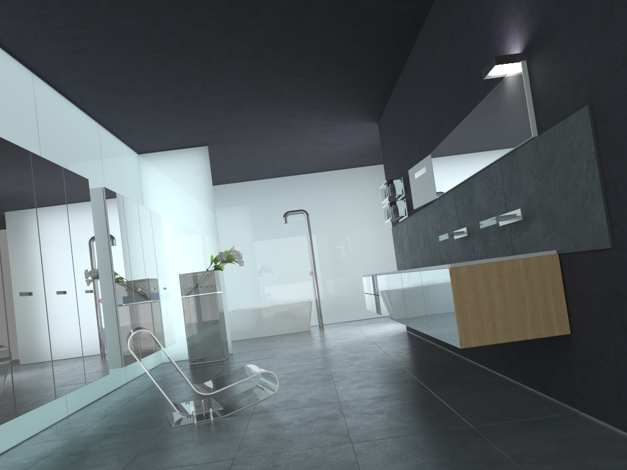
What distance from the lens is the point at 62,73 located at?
21.1 feet

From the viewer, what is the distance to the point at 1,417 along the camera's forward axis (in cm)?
404

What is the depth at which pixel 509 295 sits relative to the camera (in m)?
3.71

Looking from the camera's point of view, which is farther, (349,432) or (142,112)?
(142,112)

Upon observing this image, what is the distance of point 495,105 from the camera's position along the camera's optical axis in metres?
4.47

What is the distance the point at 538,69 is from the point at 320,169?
10278 millimetres

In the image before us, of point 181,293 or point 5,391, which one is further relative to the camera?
point 181,293

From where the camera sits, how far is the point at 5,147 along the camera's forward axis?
15.3 ft

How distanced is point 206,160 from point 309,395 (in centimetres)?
595

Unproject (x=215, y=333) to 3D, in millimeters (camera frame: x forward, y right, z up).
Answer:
(9242, -1601, -1607)

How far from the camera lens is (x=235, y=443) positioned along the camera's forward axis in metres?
4.05

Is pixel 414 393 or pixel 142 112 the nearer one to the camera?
pixel 414 393

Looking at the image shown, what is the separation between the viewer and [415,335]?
30.2 ft

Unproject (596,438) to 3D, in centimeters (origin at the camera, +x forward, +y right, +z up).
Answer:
(318, 160, -115)

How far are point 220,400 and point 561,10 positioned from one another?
4568 millimetres

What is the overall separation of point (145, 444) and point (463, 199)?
3677mm

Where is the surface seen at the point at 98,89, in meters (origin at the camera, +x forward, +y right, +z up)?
(7.06, -2.67, 1.80)

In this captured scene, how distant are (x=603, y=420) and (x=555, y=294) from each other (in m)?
0.81

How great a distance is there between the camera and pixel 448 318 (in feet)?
12.8

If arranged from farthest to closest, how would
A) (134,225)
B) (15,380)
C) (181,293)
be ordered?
(181,293) → (134,225) → (15,380)

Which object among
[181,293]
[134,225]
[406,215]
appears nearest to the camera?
[134,225]

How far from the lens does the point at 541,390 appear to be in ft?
14.2

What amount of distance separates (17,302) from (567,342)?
13.5 ft
